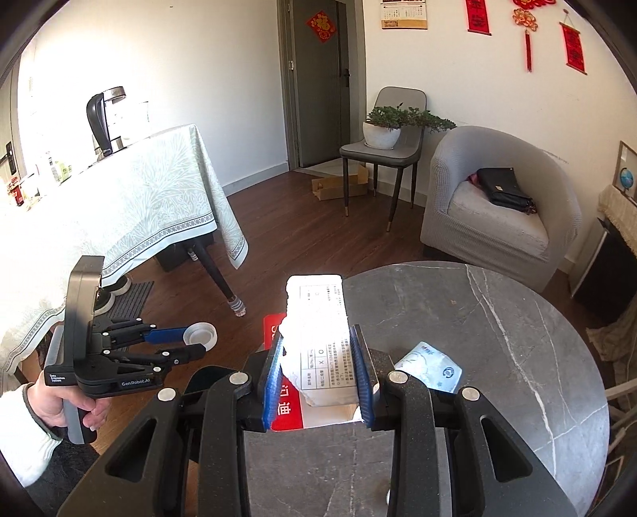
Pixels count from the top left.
Estimate the distance from the camera to the lid at (201, 333). Answer in inches. Answer in JSON.
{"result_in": 9.8}
Estimate the distance from the camera to the cloth-covered table at (120, 207). Answer in inches. Answer in JSON.
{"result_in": 16.2}
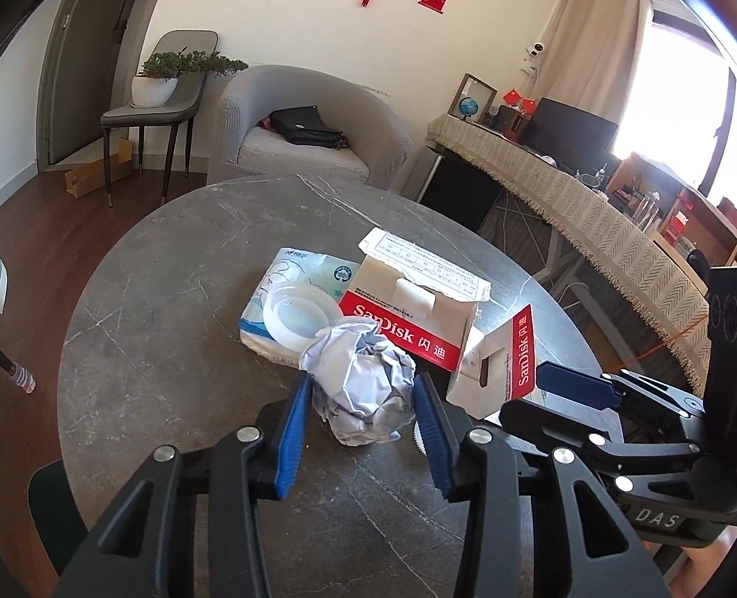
Estimate the distance from the camera to the torn red-and-white SanDisk box at (413, 309). Answer in inches. Answer in JSON.
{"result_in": 6.8}
Estimate the distance from the camera to the crumpled paper ball at (360, 378). Answer in inches. Answer in JSON.
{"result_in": 4.3}
